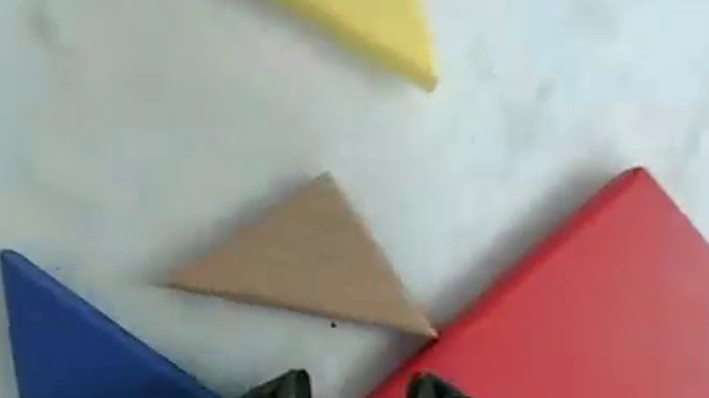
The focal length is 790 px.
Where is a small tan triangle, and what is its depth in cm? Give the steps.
Location: (302, 262)
Opposite edges: (297, 310), (326, 175)
Size in the image = sqrt((326 - 297)^2 + (310 - 175)^2) = 138 px
Physical size ≈ 2.6 cm
Depth = focal length * physical size / size in the image = 790 * 2.6 / 138 = 14.9 cm
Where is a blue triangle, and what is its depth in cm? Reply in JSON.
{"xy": [92, 395], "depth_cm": 14.3}
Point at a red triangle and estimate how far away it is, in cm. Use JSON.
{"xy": [620, 325], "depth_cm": 15.1}
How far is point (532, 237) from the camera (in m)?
0.16
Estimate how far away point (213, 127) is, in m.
0.15
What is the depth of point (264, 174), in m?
0.15
